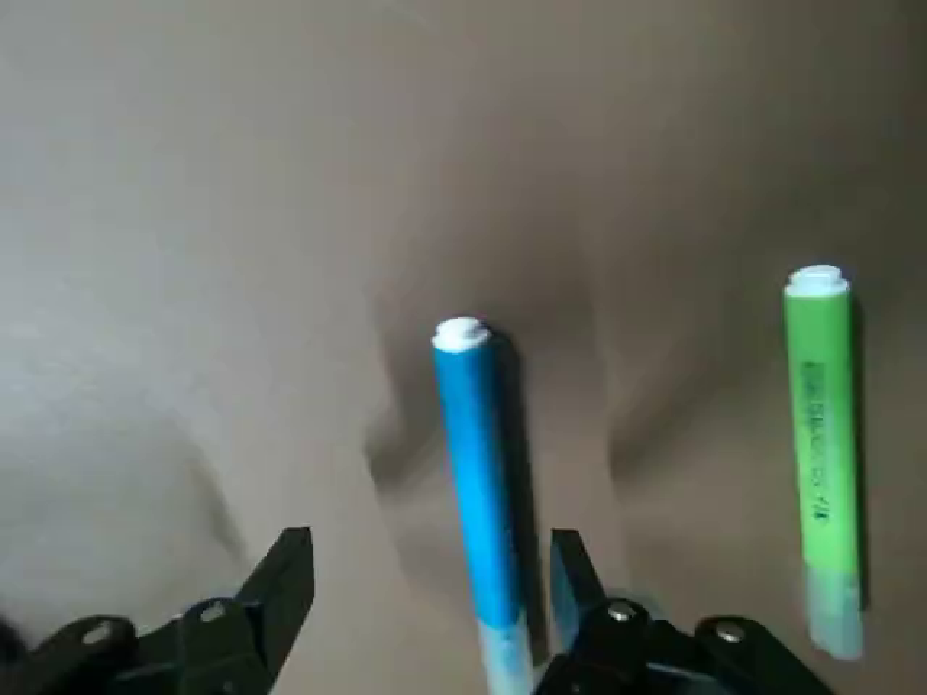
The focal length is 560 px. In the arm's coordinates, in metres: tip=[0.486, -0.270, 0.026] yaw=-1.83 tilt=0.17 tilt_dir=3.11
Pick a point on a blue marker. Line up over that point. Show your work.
Blue marker: at (480, 478)
Going straight down, the gripper lands at: (435, 508)
Error right in the picture ~ 0.012 m
Error up in the picture ~ 0.016 m
Picture right, in the arm's axes = (cos(yaw), sin(yaw)) = (cos(-1.83), sin(-1.83)) = (-0.256, -0.967)
Picture up, in the arm's axes = (-sin(yaw), cos(yaw)) = (0.967, -0.256)
Move = error right * picture right + error up * picture up = 0.012 * (-0.256, -0.967) + 0.016 * (0.967, -0.256) = (0.012, -0.016) m
Goal = tip + move = (0.486, -0.270) + (0.012, -0.016) = (0.498, -0.286) m
Distance to move = sqrt(0.012**2 + (-0.016)**2) = 0.02000 m
Already lined up (within 0.02 m)? 0.02000 >= 0.02, so no
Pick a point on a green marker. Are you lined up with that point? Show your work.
Green marker: at (820, 451)
Going straight down, the gripper lands at: (435, 508)
Error right in the picture ~ 0.113 m
Error up in the picture ~ 0.021 m
Picture right, in the arm's axes = (cos(yaw), sin(yaw)) = (cos(-1.83), sin(-1.83)) = (-0.256, -0.967)
Picture up, in the arm's axes = (-sin(yaw), cos(yaw)) = (0.967, -0.256)
Move = error right * picture right + error up * picture up = 0.113 * (-0.256, -0.967) + 0.021 * (0.967, -0.256) = (-0.009, -0.115) m
Goal = tip + move = (0.486, -0.270) + (-0.009, -0.115) = (0.477, -0.385) m
Distance to move = sqrt((-0.009)**2 + (-0.115)**2) = 0.115 m
Lined up (within 0.02 m)? 0.115 >= 0.02, so no
